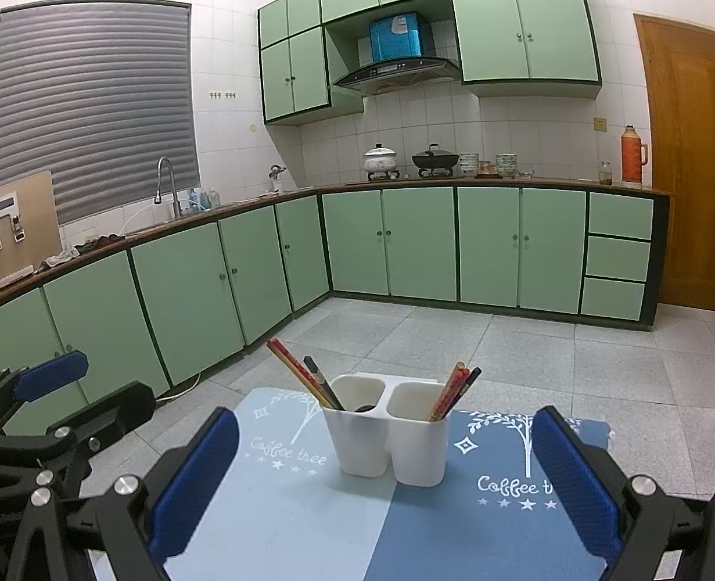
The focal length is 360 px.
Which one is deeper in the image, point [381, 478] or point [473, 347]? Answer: point [473, 347]
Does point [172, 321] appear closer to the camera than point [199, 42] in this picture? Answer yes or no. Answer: yes
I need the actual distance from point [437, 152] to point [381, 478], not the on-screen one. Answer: 2.01 m
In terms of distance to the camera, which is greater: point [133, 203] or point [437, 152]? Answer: point [437, 152]
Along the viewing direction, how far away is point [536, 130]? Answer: 1.95 m
